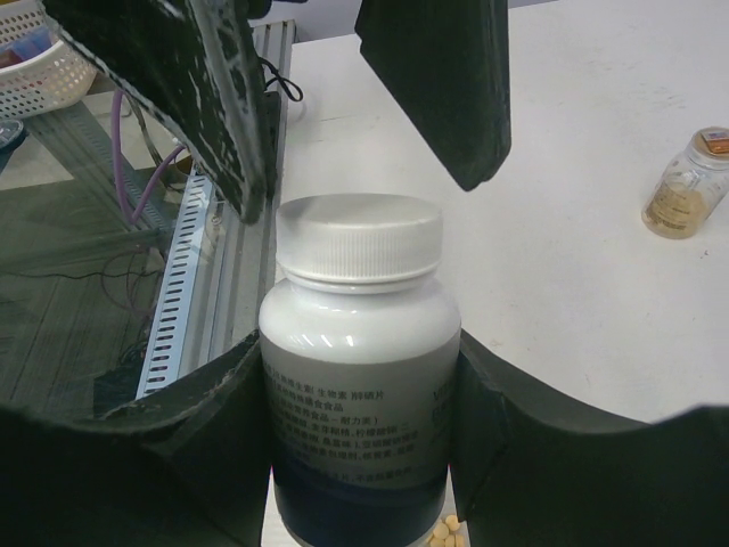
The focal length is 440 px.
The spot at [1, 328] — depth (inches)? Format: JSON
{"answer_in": 49.7}
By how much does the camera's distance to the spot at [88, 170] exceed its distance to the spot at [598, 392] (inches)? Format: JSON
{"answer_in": 18.2}
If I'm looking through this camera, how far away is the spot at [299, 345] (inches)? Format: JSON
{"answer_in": 3.7}
